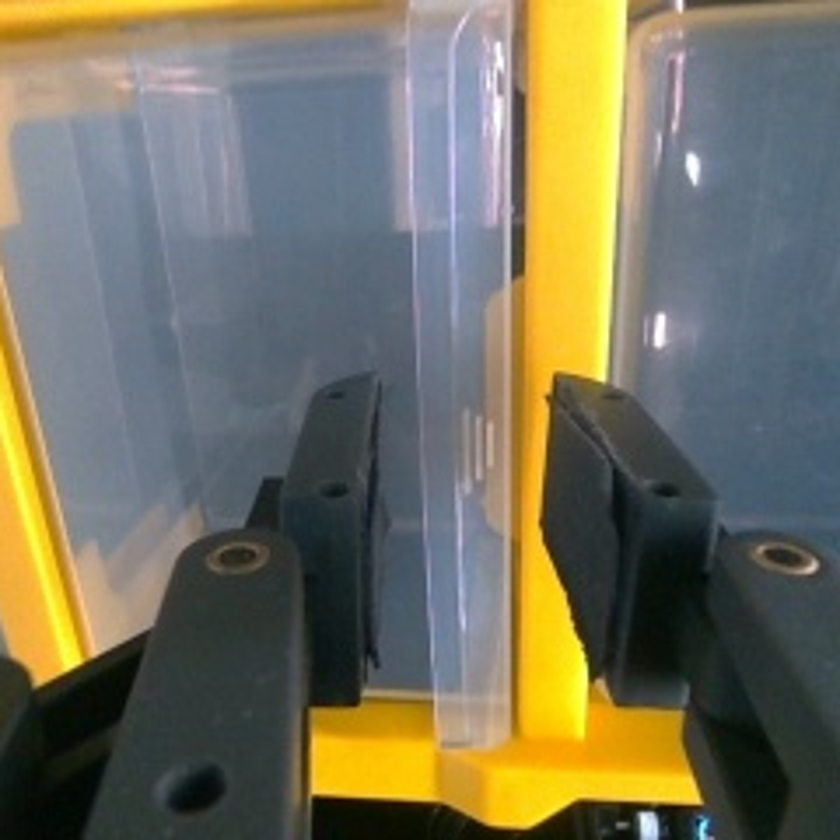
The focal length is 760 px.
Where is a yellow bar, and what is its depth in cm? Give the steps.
Pixel: (561, 246)
Opposite edges: (523, 368), (604, 369)
Apparent size = sqrt((604 - 523)**2 + (369 - 368)**2) = 81 px
Actual size ~ 1.1 cm
Depth = focal length * actual size / apparent size = 760 * 1.1 / 81 = 10.3 cm
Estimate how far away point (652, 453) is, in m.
0.080
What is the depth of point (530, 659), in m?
0.130
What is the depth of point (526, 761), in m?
0.134
